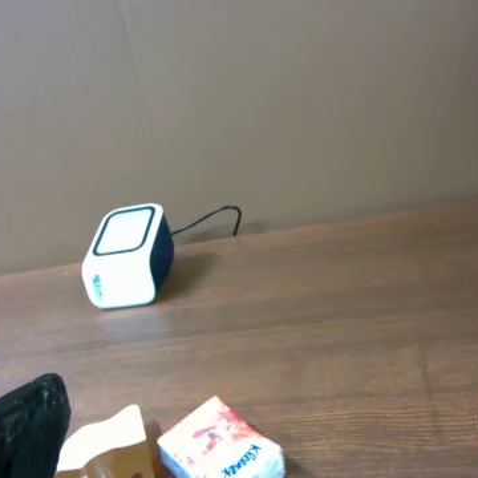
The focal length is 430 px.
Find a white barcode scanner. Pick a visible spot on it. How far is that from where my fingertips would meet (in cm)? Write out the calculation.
Where the fingertips would meet: at (275, 396), depth ≈ 9.5 cm
White barcode scanner: at (128, 260), depth ≈ 50.3 cm
Ahead = object depth - fingertip depth = 50.3 - 9.5 = 40.8 cm
Right of the fingertips ≈ -17.3 cm
Down from the fingertips ≈ -0.8 cm
Distance = sqrt(ahead^2 + right^2 + down^2) = sqrt(40.8^2 + (-17.3)^2 + (-0.8)^2) = 44.3 cm
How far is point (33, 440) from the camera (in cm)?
8.2
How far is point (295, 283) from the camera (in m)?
0.49
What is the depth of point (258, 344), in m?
0.41
